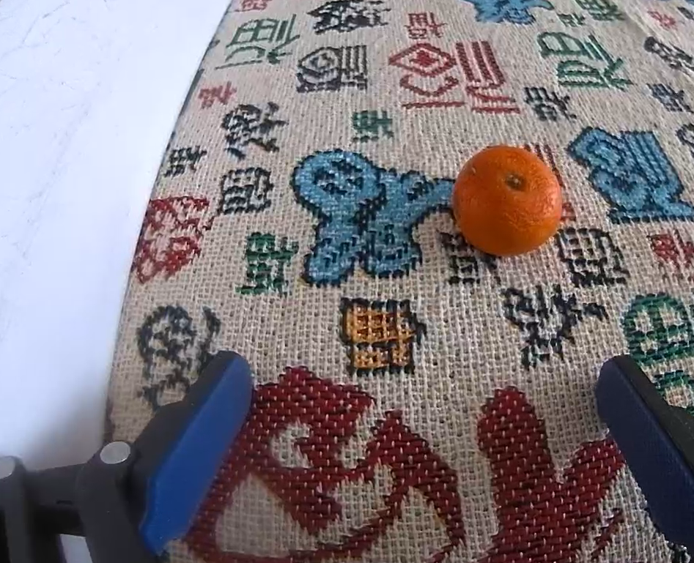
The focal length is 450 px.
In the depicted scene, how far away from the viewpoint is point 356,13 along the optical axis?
0.224 m

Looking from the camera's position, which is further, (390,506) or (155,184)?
(155,184)

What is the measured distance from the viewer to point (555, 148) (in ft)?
0.496

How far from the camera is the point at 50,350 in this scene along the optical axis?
0.326 feet

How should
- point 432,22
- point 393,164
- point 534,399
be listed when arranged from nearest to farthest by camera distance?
point 534,399 → point 393,164 → point 432,22

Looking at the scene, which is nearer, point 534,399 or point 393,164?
point 534,399

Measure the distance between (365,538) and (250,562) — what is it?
1.17 inches

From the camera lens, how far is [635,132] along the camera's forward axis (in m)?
0.151

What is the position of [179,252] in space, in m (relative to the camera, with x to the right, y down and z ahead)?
(-0.058, -0.009, 0.148)

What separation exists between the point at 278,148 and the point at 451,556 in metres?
0.148

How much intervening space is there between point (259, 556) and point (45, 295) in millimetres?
83

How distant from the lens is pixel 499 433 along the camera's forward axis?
0.104 m

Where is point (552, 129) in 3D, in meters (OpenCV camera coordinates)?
(0.079, -0.059, 0.157)

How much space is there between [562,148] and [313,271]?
10.3 cm

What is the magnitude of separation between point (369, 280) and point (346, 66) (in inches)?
4.58

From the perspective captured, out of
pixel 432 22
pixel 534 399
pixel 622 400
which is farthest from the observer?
pixel 432 22

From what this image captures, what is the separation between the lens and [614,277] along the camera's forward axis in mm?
121

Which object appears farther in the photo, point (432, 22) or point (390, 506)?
point (432, 22)

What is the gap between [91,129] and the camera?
12.2 cm

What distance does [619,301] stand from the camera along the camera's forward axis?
116 mm

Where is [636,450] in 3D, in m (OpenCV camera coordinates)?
(0.060, 0.039, 0.078)

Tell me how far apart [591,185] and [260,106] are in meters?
0.140

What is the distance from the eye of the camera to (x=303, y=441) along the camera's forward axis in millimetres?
111
